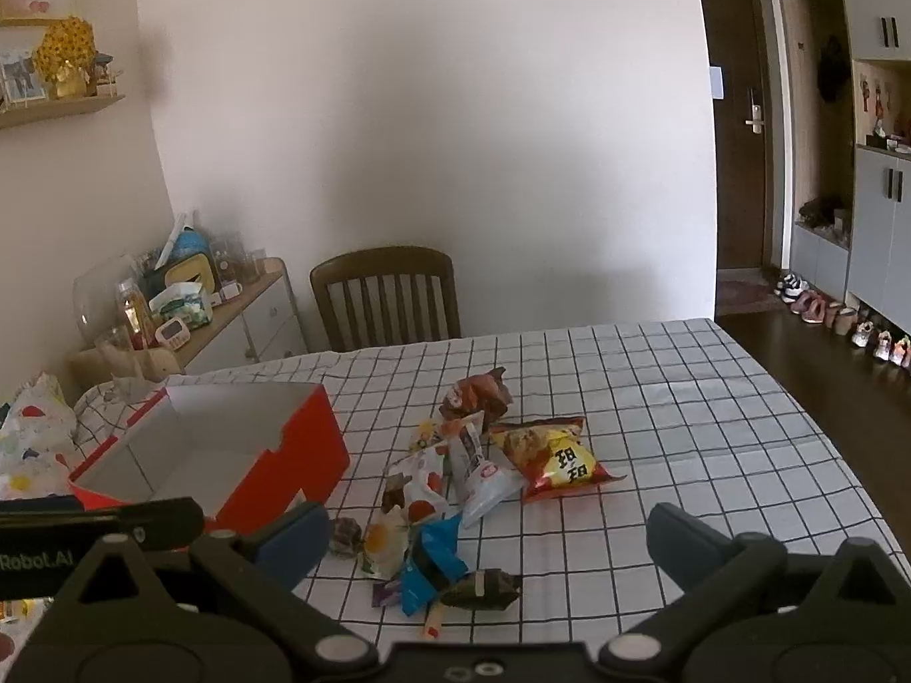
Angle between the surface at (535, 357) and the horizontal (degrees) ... 0
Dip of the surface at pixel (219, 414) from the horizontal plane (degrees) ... 86
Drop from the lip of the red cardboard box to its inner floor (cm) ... 9.8
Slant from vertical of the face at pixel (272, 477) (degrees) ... 4
